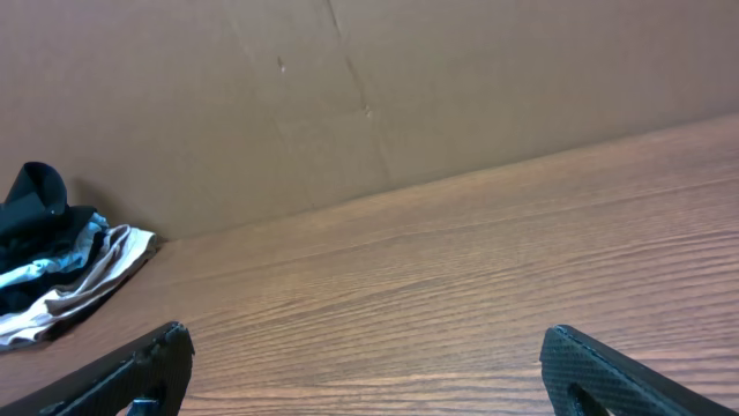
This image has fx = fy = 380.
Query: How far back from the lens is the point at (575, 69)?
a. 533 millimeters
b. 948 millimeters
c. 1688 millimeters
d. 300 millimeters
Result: a
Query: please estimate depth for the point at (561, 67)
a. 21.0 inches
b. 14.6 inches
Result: a
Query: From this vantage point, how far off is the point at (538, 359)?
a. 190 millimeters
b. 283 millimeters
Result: b
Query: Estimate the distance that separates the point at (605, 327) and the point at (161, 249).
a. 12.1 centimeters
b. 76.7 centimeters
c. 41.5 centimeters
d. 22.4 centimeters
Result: b
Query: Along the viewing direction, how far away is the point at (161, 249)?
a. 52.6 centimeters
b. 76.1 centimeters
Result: b
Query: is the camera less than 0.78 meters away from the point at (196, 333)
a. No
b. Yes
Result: b
